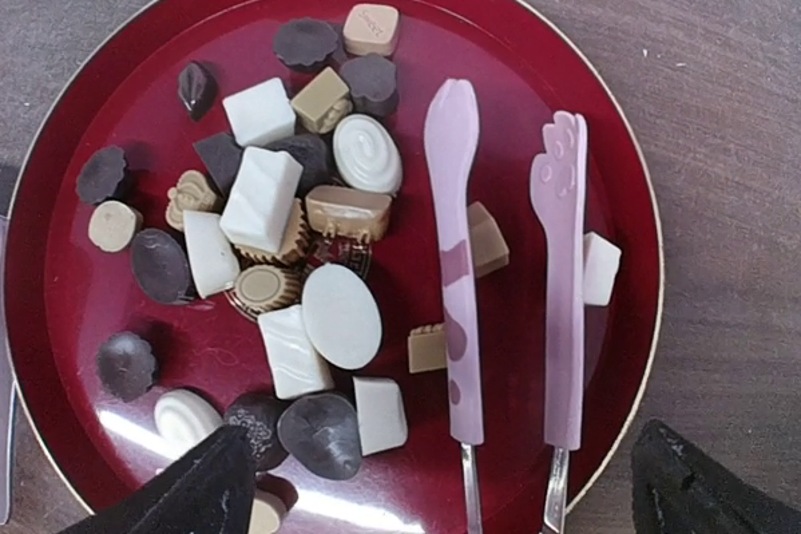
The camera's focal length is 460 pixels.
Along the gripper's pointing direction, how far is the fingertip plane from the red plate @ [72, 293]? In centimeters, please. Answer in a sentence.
Along where the gripper points, the separation between its tips and the red plate @ [72, 293] is 7.8 centimeters.
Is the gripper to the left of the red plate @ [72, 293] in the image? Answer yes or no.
no
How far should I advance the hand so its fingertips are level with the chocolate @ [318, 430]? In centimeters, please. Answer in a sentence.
The along-axis distance from the fingertips to the chocolate @ [318, 430] works out to 3.9 centimeters.
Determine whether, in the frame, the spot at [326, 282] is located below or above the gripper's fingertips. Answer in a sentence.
The spot at [326, 282] appears above the gripper's fingertips in the frame.
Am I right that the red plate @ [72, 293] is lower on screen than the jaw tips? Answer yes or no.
No.
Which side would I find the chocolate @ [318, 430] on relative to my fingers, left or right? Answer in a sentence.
To bring the tool in line with the chocolate @ [318, 430], nudge it left.
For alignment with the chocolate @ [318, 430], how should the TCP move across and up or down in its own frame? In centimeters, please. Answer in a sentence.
To center the chocolate @ [318, 430] on the tool axis, the gripper moves 4.3 centimeters to the left and 4.1 centimeters down.
